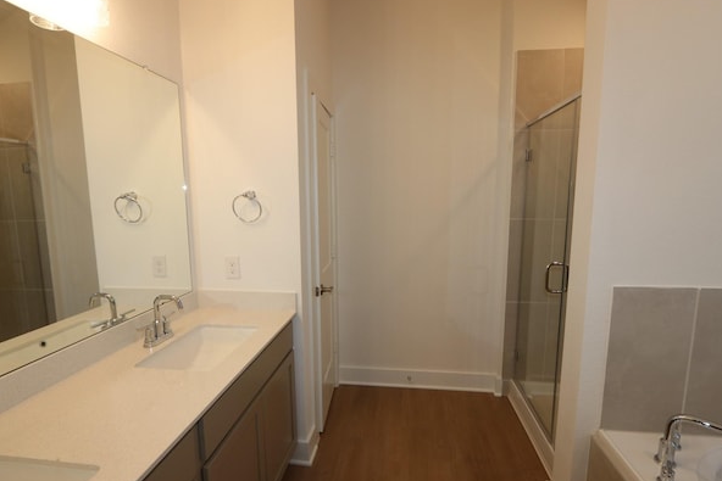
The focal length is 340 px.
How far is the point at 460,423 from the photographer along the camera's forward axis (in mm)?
2339

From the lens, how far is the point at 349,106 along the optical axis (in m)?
2.62

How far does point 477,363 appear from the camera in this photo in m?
2.72

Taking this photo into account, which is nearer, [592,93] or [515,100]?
[592,93]

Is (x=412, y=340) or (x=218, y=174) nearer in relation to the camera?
(x=218, y=174)

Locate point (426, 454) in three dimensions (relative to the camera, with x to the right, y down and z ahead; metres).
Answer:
(0.40, 1.29, 2.05)

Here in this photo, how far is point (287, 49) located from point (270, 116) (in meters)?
0.33

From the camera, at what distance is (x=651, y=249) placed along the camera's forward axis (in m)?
1.29

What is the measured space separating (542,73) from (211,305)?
262cm

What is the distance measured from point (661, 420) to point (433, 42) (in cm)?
258

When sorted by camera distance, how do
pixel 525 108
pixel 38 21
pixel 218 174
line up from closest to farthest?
pixel 38 21 < pixel 218 174 < pixel 525 108

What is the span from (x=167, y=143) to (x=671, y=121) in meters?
2.17

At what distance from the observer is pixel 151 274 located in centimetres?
168

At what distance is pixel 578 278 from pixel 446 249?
1277mm

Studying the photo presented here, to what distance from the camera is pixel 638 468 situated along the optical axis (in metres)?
1.21

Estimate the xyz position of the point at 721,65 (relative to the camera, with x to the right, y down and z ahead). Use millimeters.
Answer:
(1292, -629, 1194)

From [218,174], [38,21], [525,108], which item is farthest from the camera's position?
[525,108]

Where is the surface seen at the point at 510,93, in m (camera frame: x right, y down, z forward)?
(1.07, -1.06, 2.43)

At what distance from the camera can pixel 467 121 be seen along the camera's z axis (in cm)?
254

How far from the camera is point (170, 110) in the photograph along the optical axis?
1.76m

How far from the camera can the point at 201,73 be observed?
181cm

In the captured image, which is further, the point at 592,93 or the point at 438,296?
the point at 438,296

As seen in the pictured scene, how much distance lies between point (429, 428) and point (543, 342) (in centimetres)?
96
